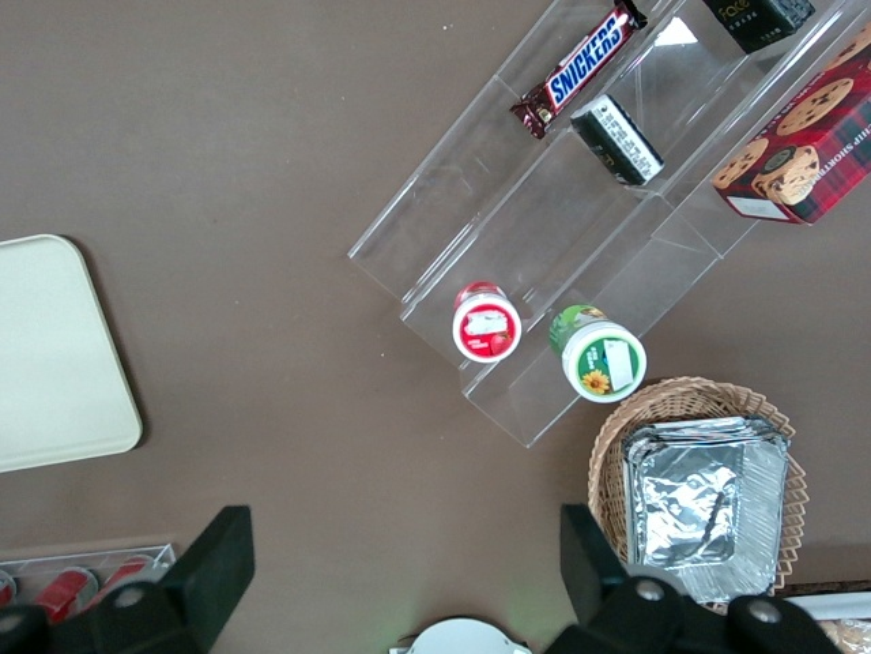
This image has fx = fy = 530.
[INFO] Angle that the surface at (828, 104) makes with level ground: 87 deg
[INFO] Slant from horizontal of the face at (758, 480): 58 deg
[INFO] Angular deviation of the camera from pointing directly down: 15 deg
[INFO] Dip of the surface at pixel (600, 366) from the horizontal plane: 2 deg
